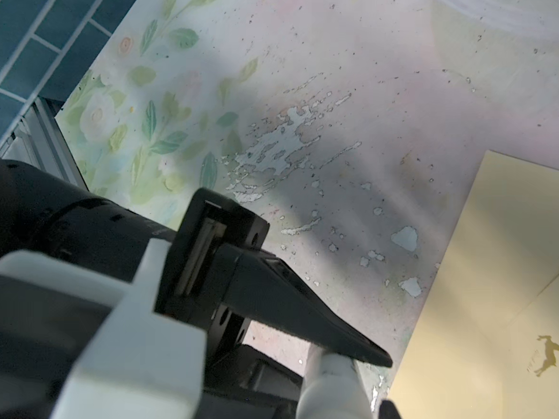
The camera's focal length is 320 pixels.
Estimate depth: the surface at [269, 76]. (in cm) 35.1 cm
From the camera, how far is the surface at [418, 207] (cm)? 24.3 cm
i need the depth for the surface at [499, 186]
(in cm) 21.4 cm
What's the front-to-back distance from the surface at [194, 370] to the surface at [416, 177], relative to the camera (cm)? 18.5 cm
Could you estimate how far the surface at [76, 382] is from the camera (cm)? 5.2 cm
